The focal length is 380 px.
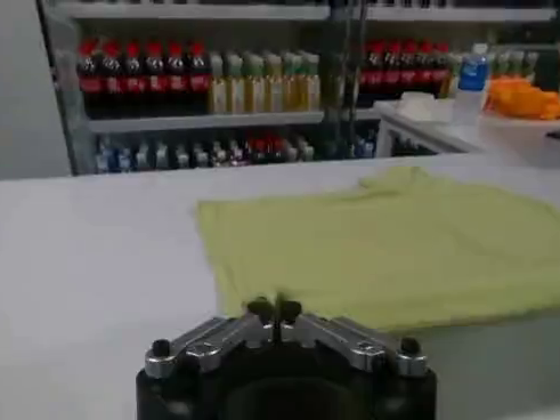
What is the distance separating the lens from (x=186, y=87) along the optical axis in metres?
1.311

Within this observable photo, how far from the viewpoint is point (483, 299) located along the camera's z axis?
1.305 feet

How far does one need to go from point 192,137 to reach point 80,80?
1.605 ft

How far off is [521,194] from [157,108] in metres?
1.129

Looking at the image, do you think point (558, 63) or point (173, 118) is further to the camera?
point (558, 63)

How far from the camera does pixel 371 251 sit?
47.0 cm

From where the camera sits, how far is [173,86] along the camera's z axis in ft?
4.232

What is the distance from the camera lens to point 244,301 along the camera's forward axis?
1.230ft

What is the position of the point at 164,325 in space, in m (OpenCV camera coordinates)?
(-0.108, 0.108, 0.343)

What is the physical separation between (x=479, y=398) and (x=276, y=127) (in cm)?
142.7

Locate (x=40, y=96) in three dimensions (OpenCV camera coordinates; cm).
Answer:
(-111.8, -53.0, 166.9)

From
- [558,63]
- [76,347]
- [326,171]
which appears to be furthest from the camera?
[558,63]

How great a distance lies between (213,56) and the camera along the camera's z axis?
136.2cm

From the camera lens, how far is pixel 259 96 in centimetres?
139.6

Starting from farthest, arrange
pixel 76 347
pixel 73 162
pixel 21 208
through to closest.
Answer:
pixel 73 162
pixel 21 208
pixel 76 347

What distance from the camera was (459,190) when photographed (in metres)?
0.657

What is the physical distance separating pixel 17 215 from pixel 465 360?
58.6 cm

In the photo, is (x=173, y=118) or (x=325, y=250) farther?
(x=173, y=118)

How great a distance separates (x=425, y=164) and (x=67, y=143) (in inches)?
42.25

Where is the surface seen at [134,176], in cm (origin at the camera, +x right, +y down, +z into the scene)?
(-26.6, -6.1, 66.6)

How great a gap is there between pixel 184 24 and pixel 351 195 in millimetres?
1258

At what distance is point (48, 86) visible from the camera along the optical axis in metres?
1.659

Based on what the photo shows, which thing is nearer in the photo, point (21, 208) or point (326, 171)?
point (21, 208)
